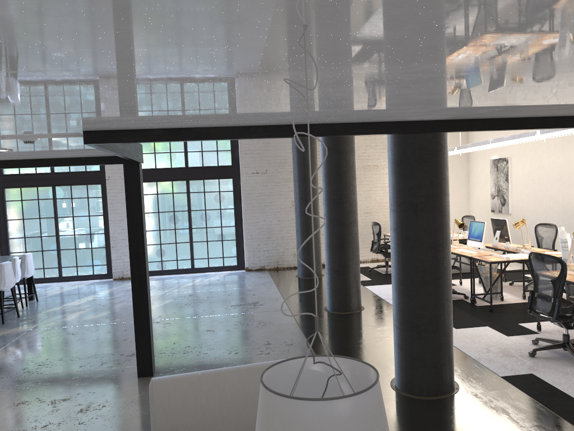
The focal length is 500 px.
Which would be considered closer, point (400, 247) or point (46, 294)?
point (400, 247)

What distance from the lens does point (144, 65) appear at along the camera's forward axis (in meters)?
1.65

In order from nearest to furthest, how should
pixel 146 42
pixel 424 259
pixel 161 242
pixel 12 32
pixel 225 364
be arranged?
pixel 12 32, pixel 146 42, pixel 424 259, pixel 225 364, pixel 161 242

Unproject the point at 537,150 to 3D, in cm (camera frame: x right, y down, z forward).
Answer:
(481, -139, 952)

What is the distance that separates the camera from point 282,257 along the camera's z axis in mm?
11791

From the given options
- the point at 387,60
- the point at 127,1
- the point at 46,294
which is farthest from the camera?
the point at 46,294

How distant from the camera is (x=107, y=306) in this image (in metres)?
8.59

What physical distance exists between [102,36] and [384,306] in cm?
690

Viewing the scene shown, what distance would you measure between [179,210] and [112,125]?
350 inches

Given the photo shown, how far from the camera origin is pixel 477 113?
3195 millimetres

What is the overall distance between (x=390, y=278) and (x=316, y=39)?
29.2ft

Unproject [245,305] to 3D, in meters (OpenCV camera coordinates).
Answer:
(-0.69, 1.35, 8.21)

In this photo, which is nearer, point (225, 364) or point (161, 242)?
point (225, 364)

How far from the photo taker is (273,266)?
38.6ft

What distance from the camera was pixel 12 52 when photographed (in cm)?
144

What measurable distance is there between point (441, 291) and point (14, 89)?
11.6 ft

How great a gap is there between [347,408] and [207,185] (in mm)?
10844

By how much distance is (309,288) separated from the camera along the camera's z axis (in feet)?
30.7

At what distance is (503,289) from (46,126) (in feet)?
25.2

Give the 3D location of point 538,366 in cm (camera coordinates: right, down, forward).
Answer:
(249, 141, 491)

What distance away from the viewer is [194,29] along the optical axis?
4.31 ft

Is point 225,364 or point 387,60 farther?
point 225,364

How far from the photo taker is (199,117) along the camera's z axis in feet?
9.24
